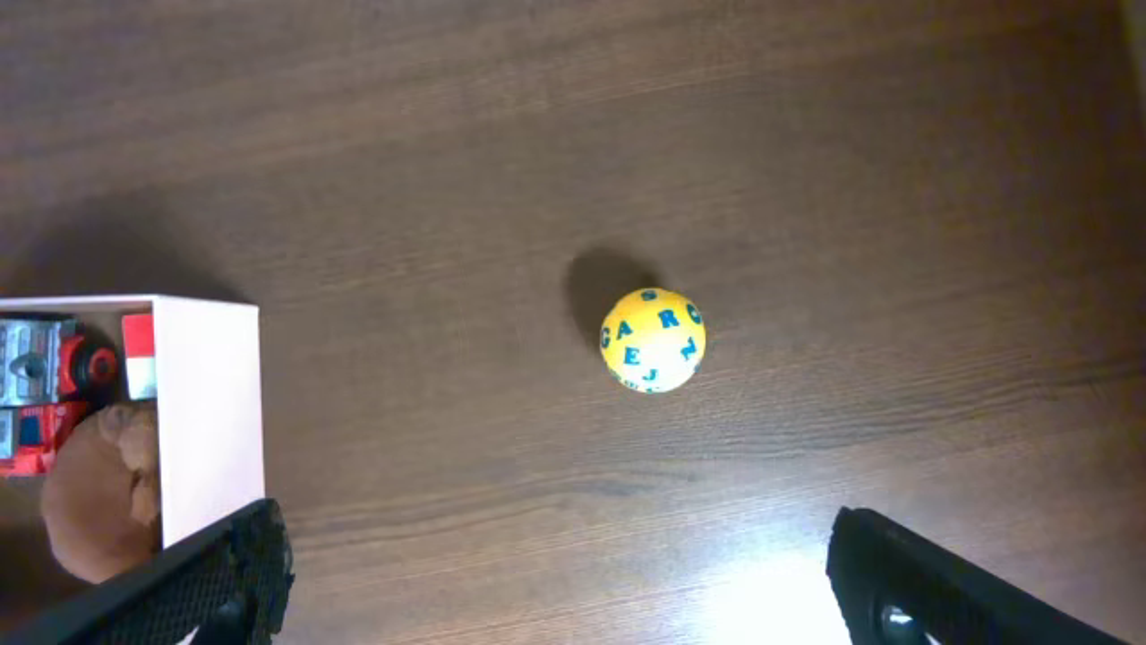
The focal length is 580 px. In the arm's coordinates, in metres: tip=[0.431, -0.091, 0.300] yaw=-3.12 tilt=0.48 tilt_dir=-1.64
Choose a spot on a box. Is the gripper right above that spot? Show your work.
Box: pixel (208, 402)
Going straight down, the gripper lands at: (547, 394)
Error right in the image ≈ -0.199 m
Error up in the image ≈ -0.002 m
Image right, in the arm's axes = (cos(yaw), sin(yaw)) = (cos(-3.12), sin(-3.12)) = (-1.000, -0.022)
Image up, in the arm's axes = (-sin(yaw), cos(yaw)) = (0.022, -1.000)
Move = error right × image right + error up × image up = -0.199 × (-1.000, -0.022) + (-0.002) × (0.022, -1.000) = (0.199, 0.006) m
New position = tip + move = (0.431, -0.091) + (0.199, 0.006) = (0.630, -0.085) m
Length of the move = √(0.199² + 0.006²) = 0.199 m
Lined up (within 0.02 m)? 0.199 ≥ 0.02, so no
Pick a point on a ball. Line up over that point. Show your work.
Ball: pixel (654, 323)
Going straight down, the gripper lands at: (547, 394)
Error right in the image ≈ 0.061 m
Error up in the image ≈ 0.047 m
Image right, in the arm's axes = (cos(yaw), sin(yaw)) = (cos(-3.12), sin(-3.12)) = (-1.000, -0.022)
Image up, in the arm's axes = (-sin(yaw), cos(yaw)) = (0.022, -1.000)
Move = error right × image right + error up × image up = 0.061 × (-1.000, -0.022) + 0.047 × (0.022, -1.000) = (-0.060, -0.048) m
New position = tip + move = (0.431, -0.091) + (-0.060, -0.048) = (0.371, -0.139) m
Length of the move = √((-0.060)² + (-0.048)²) = 0.077 m
Lined up before the move (within 0.02 m)? 0.077 ≥ 0.02, so no
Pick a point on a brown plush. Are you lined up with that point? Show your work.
Brown plush: pixel (101, 486)
Going straight down, the gripper lands at: (547, 394)
Error right in the image ≈ -0.252 m
Error up in the image ≈ -0.049 m
Image right, in the arm's axes = (cos(yaw), sin(yaw)) = (cos(-3.12), sin(-3.12)) = (-1.000, -0.022)
Image up, in the arm's axes = (-sin(yaw), cos(yaw)) = (0.022, -1.000)
Move = error right × image right + error up × image up = -0.252 × (-1.000, -0.022) + (-0.049) × (0.022, -1.000) = (0.251, 0.055) m
New position = tip + move = (0.431, -0.091) + (0.251, 0.055) = (0.682, -0.036) m
Length of the move = √(0.251² + 0.055²) = 0.257 m
Lined up (within 0.02 m)? 0.257 ≥ 0.02, so no
